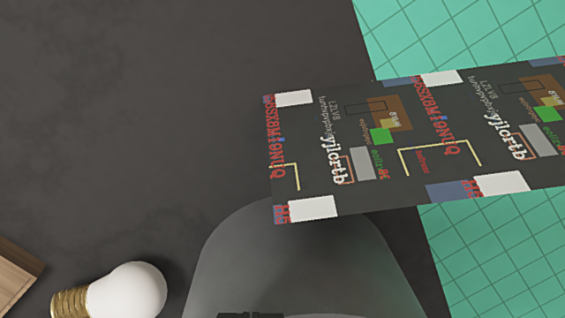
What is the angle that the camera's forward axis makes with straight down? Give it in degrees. 24°.
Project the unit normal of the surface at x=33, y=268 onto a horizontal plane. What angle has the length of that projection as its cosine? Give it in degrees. 0°.
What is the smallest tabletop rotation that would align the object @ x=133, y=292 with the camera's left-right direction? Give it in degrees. 13°.
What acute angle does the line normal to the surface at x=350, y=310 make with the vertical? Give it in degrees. 88°.
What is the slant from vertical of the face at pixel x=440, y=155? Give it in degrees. 19°.
